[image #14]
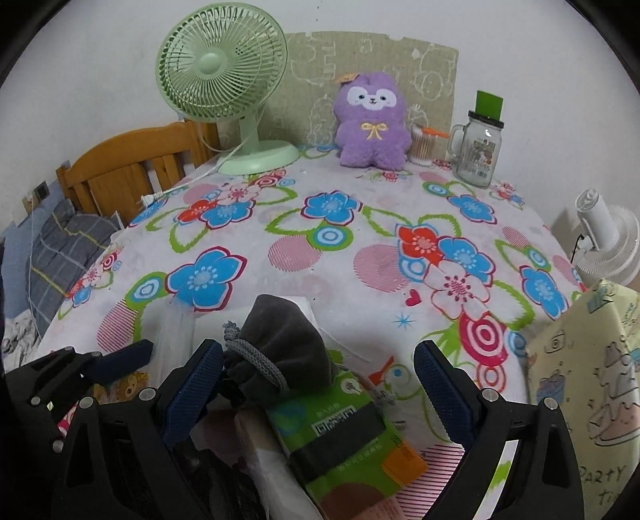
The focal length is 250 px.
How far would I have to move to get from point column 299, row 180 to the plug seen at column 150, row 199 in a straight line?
268 millimeters
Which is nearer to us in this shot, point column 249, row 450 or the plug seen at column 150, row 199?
Point column 249, row 450
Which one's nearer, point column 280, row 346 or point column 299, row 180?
Point column 280, row 346
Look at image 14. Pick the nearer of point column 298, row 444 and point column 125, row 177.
Point column 298, row 444
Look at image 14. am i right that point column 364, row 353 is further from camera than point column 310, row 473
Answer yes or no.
Yes
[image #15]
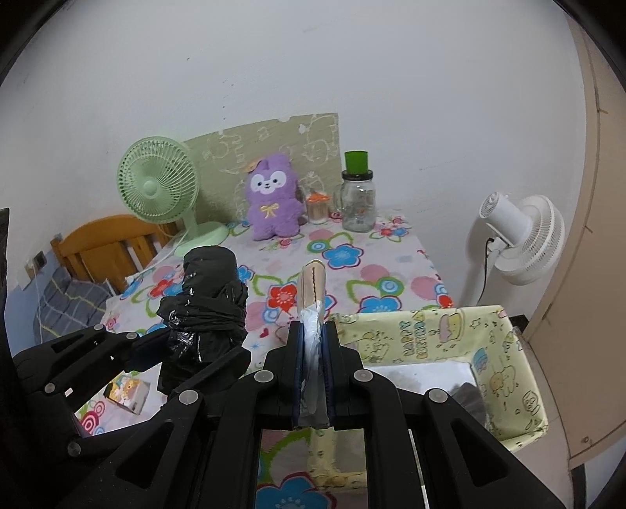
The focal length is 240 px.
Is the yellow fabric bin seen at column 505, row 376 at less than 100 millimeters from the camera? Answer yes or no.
No
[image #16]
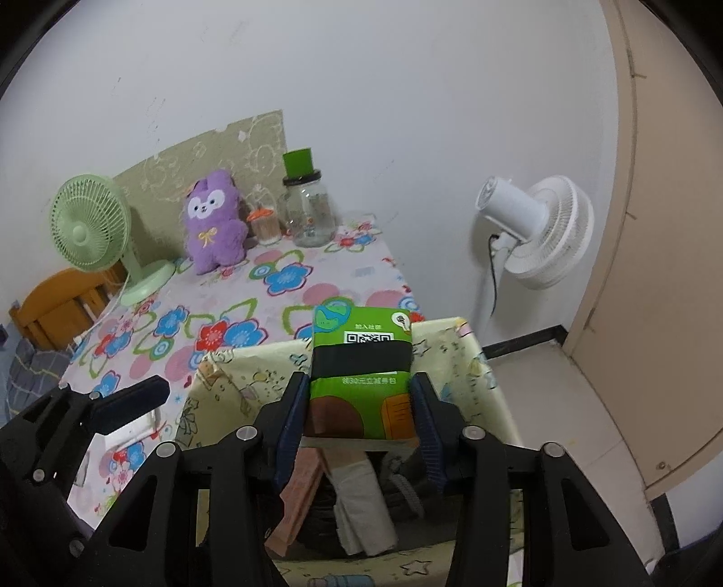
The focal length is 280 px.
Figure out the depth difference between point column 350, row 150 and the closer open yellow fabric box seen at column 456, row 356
363 millimeters
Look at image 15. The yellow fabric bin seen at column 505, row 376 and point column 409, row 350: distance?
115 millimeters
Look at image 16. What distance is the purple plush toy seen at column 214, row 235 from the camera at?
484 millimeters
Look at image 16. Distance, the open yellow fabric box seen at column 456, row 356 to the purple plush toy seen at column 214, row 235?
497 millimeters
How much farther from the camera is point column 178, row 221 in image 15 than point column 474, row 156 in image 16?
144 millimeters
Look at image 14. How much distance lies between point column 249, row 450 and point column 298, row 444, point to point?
27 millimeters
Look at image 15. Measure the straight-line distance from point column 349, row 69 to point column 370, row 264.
494 millimeters
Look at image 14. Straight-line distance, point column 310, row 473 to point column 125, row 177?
916 millimeters
